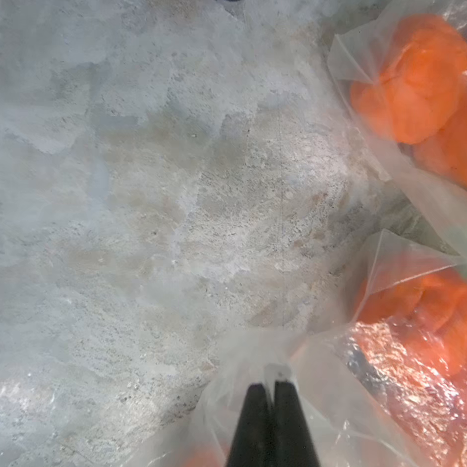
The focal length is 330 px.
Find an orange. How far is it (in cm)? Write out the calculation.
Location: (404, 107)
Edges: (385, 57), (454, 111)
Size in pixels = √((454 - 385)² + (111 - 57)²) = 88 px
Physical size ≈ 5.0 cm
Distance from the camera = focal length · physical size / size in pixels = 330 · 5.0 / 88 = 18.8 cm
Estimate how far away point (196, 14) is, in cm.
19.3
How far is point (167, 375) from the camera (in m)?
0.20
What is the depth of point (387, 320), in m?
0.19
